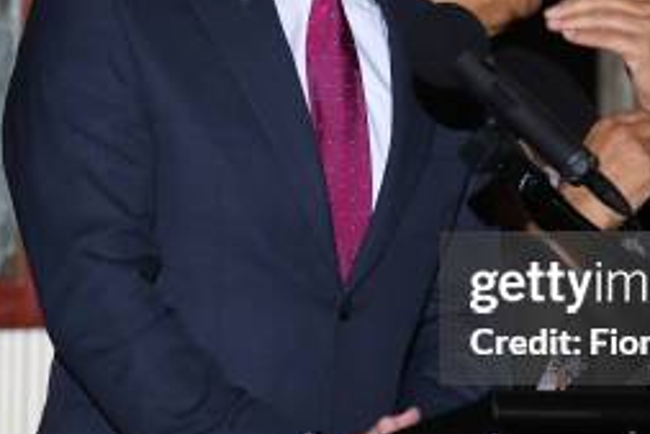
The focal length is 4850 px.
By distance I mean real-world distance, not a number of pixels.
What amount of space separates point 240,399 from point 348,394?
335 mm

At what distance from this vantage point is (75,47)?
19.8 feet

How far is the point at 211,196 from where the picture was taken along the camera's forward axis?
5995 mm

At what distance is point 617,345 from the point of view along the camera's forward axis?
6.15m

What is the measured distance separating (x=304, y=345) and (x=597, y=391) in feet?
2.93

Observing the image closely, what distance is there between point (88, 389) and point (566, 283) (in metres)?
0.85

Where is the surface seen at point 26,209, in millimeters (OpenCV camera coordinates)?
(-368, -10, 5988)

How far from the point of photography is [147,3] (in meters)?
6.13

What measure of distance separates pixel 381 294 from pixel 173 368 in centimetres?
46

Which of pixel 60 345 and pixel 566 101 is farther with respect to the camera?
pixel 566 101

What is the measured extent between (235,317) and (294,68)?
35 cm

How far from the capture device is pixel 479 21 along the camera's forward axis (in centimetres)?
663

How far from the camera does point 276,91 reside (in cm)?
608

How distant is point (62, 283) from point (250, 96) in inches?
15.6

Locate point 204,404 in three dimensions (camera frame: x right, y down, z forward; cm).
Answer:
(-14, 22, 573)

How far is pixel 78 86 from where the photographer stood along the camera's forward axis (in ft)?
19.7

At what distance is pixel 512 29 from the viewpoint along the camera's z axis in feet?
33.0

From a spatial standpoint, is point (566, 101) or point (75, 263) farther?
point (566, 101)

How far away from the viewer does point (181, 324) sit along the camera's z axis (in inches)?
230

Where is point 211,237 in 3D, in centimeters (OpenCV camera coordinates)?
(-14, 3, 599)
